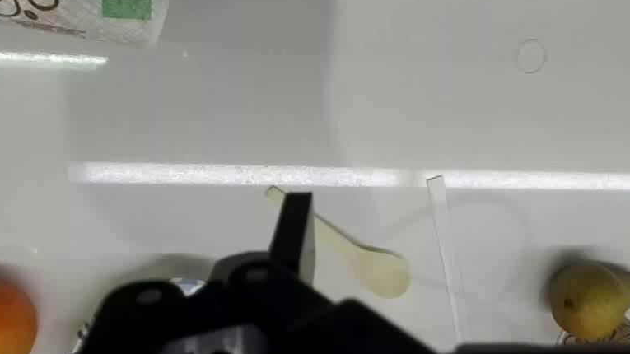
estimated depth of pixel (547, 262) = 537 mm
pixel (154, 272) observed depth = 474 mm
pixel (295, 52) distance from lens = 442 mm
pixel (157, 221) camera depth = 463 mm
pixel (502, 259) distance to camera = 528 mm
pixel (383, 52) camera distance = 454 mm
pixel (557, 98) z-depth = 490 mm
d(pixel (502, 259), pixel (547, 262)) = 45 mm
